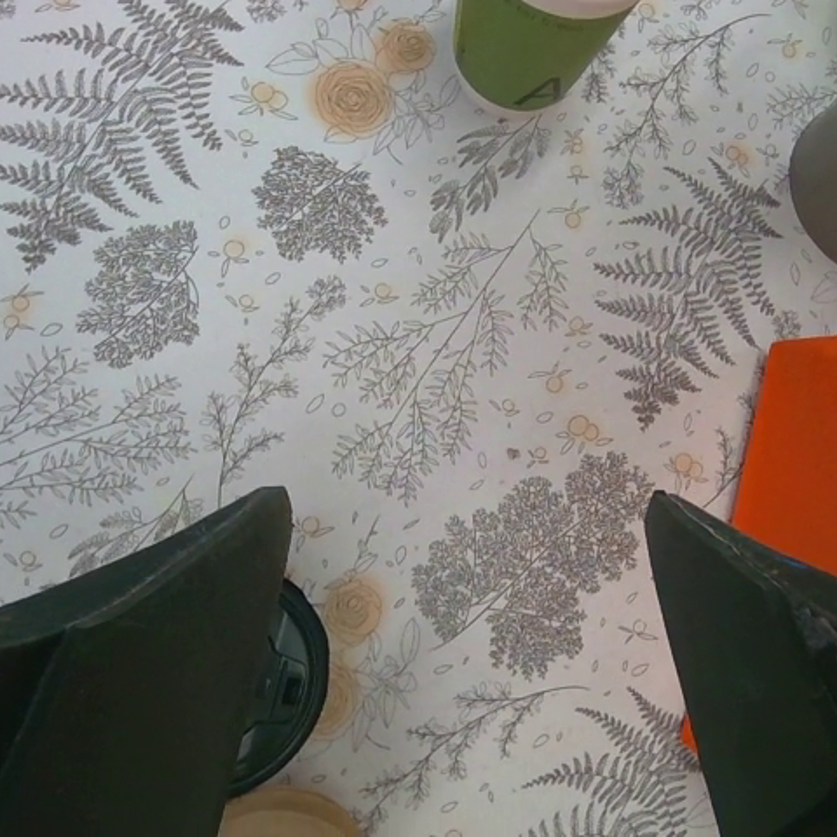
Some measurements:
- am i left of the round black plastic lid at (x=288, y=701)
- no
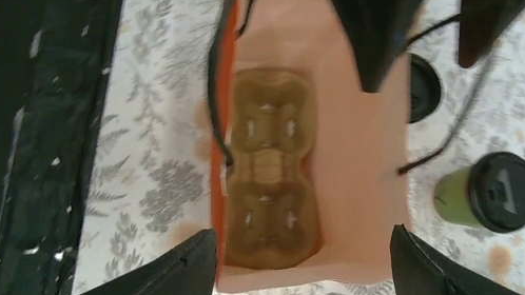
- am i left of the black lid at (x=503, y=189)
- yes
